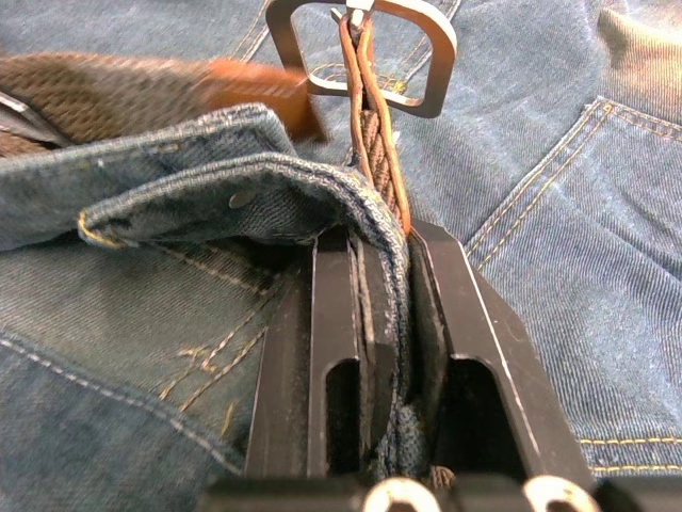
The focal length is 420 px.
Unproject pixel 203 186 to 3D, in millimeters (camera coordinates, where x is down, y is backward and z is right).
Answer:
(-13, -80, -27)

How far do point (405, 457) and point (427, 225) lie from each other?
1.56 inches

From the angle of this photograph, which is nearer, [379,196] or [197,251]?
[379,196]

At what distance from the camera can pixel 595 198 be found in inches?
5.62

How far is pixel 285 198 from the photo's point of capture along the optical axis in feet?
0.269

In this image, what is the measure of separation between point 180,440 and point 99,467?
18 mm

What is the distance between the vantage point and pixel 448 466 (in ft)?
0.205

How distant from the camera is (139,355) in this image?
0.321 feet

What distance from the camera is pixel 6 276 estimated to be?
4.32 inches

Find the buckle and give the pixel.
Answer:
(435,88)

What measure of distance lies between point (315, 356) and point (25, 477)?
0.076 m

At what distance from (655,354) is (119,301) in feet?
0.448

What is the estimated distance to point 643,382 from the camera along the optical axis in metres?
0.097

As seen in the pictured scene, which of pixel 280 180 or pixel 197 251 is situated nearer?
pixel 280 180

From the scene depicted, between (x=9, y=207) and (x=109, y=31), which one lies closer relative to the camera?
(x=9, y=207)

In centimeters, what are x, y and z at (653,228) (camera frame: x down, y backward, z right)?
(-0.7, -13.4, 10.2)

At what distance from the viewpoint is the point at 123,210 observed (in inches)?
3.24

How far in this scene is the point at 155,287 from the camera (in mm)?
110
